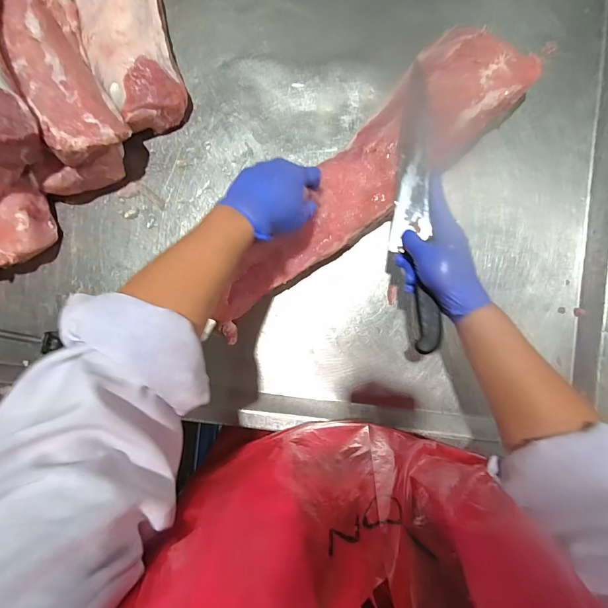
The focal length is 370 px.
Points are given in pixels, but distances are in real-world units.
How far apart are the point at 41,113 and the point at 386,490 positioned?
590 millimetres

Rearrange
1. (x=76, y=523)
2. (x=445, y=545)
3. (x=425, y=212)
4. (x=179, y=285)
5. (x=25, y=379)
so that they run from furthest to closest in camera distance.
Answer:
(x=425, y=212)
(x=179, y=285)
(x=25, y=379)
(x=445, y=545)
(x=76, y=523)

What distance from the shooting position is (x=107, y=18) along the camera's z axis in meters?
0.53

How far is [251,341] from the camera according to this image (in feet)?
1.86

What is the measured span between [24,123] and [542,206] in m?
0.70

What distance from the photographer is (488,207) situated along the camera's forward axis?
0.55 metres

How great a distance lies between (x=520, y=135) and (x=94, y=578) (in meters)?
0.67

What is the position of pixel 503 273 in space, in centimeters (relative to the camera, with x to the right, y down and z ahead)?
(29.5, -4.5, 54.5)

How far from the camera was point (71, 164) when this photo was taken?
51.3 centimetres

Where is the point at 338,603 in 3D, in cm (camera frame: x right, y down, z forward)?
(1.9, 16.1, 19.8)

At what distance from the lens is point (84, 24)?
54.1 cm

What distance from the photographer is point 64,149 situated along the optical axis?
483 millimetres

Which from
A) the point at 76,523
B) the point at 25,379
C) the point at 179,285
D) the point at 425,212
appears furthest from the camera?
the point at 425,212

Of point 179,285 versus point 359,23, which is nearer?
point 179,285

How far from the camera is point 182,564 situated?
0.23m

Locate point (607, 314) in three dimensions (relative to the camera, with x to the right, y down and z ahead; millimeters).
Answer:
(418, 14, 509)

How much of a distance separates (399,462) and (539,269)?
393 mm

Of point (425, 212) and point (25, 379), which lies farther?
point (425, 212)

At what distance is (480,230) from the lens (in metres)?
0.55

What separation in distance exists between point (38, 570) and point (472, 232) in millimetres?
584

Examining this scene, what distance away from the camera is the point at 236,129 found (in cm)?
57.7

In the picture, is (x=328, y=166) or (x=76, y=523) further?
(x=328, y=166)

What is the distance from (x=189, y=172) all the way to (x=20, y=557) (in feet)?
1.71
